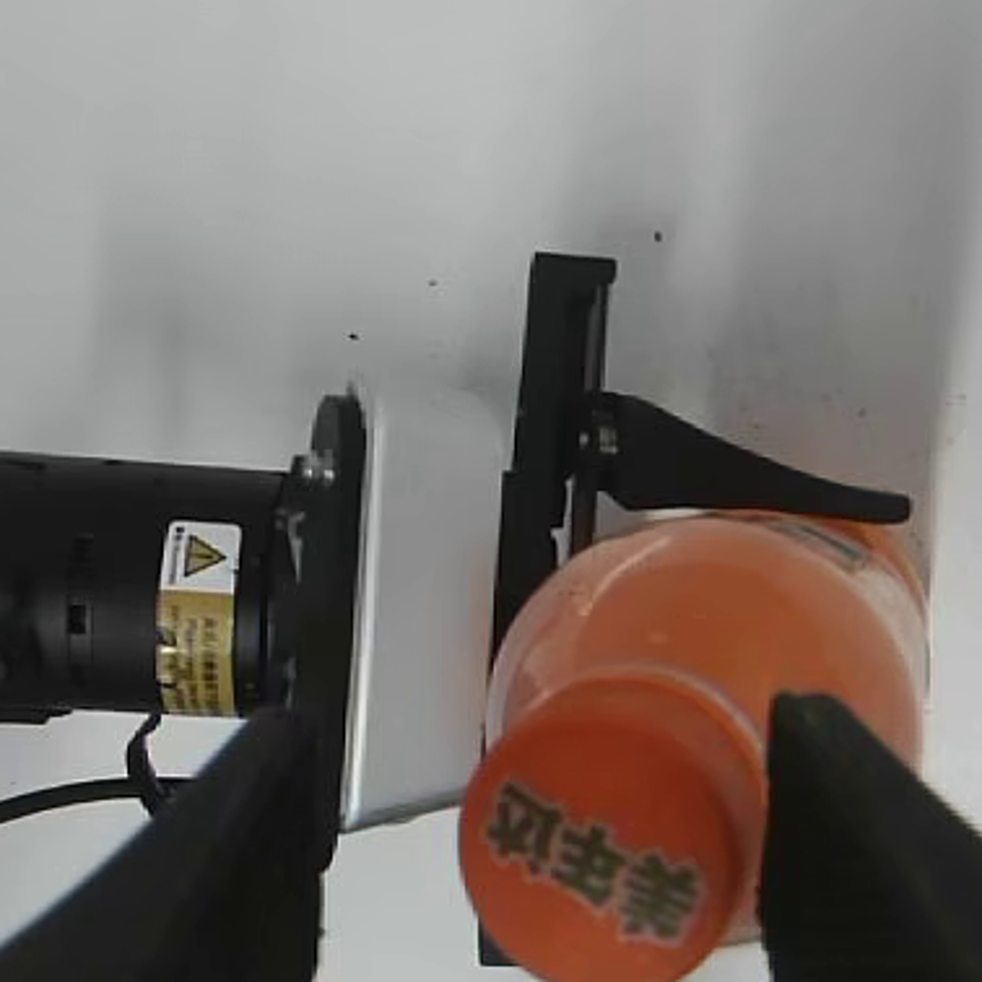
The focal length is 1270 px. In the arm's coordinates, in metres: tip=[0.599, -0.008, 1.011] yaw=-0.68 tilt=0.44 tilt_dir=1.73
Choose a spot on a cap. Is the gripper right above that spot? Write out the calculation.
Cap: at (611, 832)
Spot straight below the gripper: (546, 793)
Offset right in the picture ≈ 0.007 m
Offset up in the picture ≈ -0.002 m
Picture right, in the arm's axes = (cos(yaw), sin(yaw)) = (cos(-0.68), sin(-0.68)) = (0.778, -0.629)
Picture up, in the arm's axes = (-sin(yaw), cos(yaw)) = (0.629, 0.778)
Move = offset right · picture right + offset up · picture up = 0.007 · (0.778, -0.629) + (-0.002) · (0.629, 0.778) = (0.004, -0.006) m
Goal = tip + move = (0.599, -0.008) + (0.004, -0.006) = (0.603, -0.014) m
Distance to move = √(0.004² + (-0.006)²) = 0.007 m
Lined up (within 0.02 m)? 0.007 < 0.02, so yes
